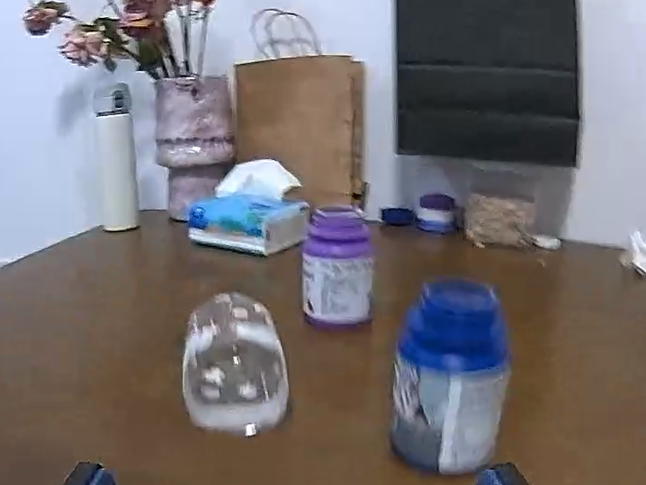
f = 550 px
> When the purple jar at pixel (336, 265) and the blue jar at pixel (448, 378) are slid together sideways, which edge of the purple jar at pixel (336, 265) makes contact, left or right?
right
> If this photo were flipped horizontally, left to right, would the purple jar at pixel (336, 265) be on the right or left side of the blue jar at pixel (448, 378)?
right
